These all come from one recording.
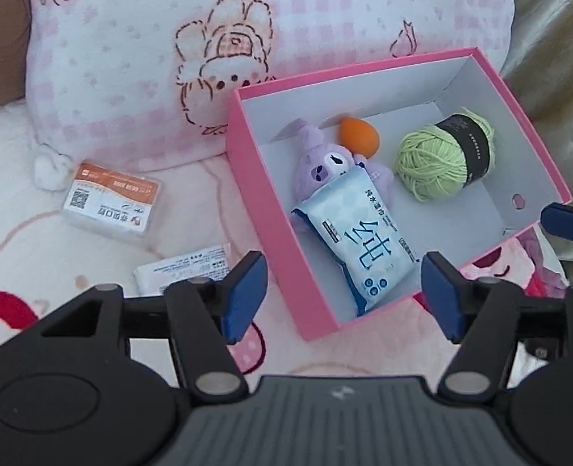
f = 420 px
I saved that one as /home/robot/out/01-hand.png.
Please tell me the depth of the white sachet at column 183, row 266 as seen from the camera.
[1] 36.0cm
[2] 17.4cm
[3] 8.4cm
[1]
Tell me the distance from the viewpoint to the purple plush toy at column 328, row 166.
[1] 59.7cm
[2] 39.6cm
[2]
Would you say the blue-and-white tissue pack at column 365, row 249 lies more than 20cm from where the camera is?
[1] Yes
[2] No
[1]
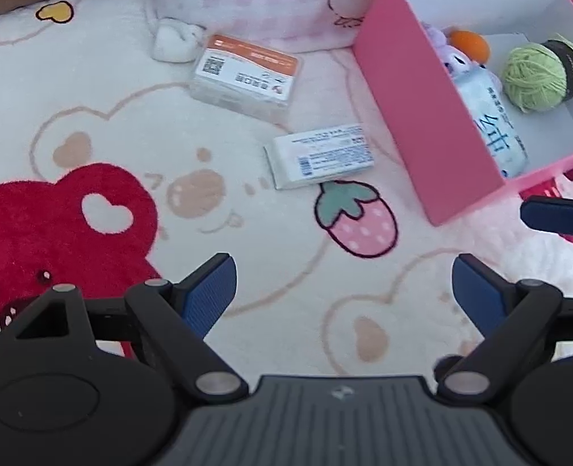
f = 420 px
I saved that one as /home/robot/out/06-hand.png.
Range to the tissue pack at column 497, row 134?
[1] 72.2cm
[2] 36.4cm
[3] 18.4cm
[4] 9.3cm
[2]
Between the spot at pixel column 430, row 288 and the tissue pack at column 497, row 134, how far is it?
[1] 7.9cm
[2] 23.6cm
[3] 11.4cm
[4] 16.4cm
[4]
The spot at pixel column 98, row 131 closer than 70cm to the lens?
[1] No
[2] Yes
[2]
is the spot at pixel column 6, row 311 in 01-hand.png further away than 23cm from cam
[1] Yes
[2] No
[1]
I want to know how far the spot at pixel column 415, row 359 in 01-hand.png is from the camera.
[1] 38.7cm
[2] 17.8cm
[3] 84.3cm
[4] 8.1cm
[1]
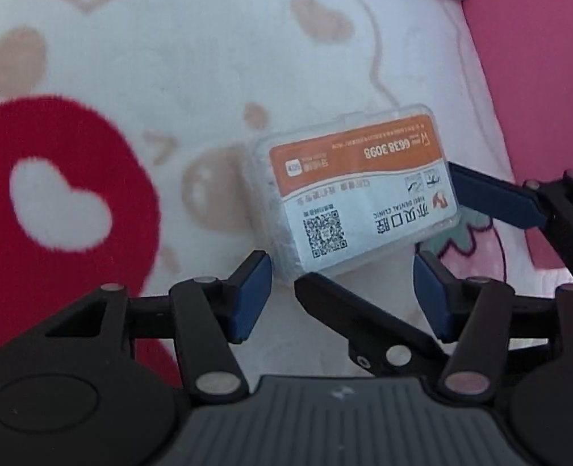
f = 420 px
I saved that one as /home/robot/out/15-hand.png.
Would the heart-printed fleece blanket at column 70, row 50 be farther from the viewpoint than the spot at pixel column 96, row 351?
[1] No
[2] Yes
[2]
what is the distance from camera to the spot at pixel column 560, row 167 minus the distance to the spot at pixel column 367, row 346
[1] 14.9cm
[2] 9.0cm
[2]
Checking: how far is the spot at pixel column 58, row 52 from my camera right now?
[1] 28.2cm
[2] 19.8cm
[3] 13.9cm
[3]
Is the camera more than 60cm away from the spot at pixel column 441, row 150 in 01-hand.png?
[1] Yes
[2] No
[2]
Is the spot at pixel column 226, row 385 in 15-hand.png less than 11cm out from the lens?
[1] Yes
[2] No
[1]
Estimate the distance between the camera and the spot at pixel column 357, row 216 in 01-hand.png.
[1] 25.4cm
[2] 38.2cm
[2]
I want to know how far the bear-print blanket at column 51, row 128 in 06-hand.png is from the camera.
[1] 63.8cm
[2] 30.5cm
[2]
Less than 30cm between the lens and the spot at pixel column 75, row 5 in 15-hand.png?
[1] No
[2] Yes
[2]
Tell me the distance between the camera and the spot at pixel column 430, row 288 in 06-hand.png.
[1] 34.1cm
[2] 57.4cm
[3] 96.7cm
[1]
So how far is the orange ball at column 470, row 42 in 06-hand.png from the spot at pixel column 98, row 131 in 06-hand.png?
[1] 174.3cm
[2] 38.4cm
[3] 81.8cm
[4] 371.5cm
[2]
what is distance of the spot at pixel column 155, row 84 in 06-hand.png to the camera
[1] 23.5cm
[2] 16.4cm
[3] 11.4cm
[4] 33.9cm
[4]
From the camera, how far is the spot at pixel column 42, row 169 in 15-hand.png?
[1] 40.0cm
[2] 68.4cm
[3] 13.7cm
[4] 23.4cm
[3]
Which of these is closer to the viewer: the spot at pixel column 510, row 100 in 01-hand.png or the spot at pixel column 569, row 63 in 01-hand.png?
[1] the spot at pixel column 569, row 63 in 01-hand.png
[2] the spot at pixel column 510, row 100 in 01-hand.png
[2]
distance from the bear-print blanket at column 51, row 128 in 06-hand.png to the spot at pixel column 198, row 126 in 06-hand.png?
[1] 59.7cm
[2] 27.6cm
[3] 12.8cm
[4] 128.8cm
[3]
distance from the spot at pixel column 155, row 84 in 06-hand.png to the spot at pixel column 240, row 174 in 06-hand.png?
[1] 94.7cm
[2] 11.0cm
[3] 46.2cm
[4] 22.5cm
[2]
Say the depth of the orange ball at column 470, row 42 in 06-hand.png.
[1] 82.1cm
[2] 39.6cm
[2]
